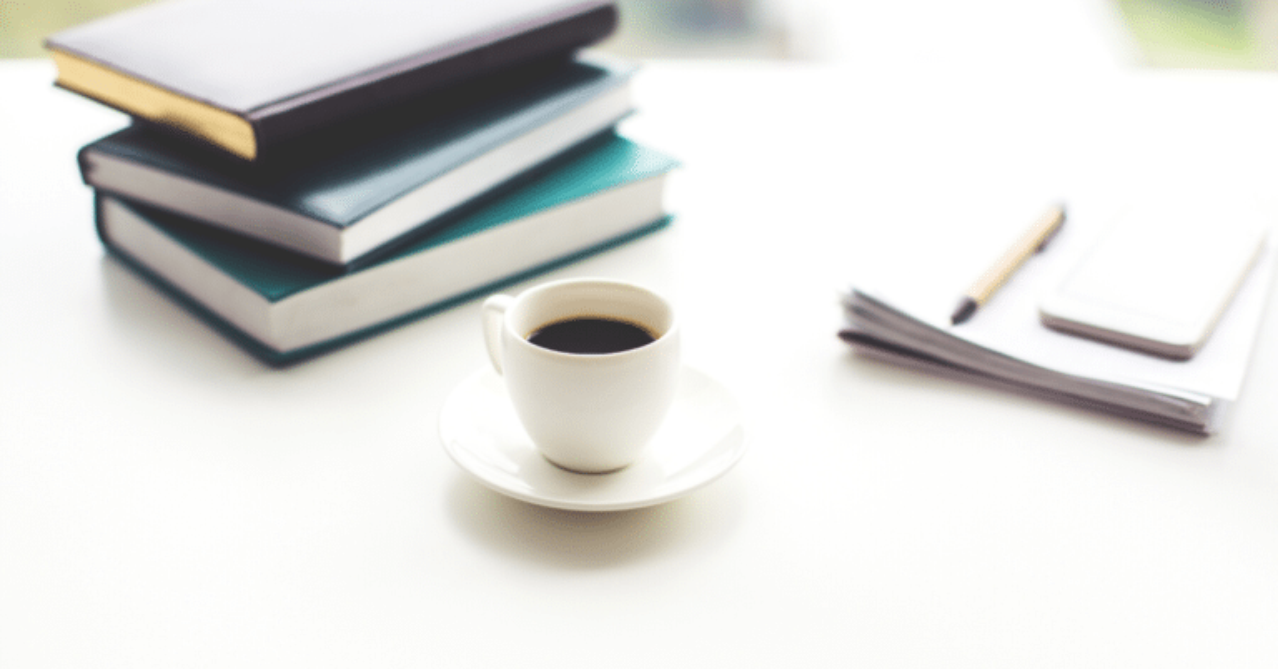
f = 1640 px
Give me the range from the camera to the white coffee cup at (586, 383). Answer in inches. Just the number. 23.8
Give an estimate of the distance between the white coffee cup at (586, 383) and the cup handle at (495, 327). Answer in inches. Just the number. 2.7
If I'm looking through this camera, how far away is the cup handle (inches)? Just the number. 25.8
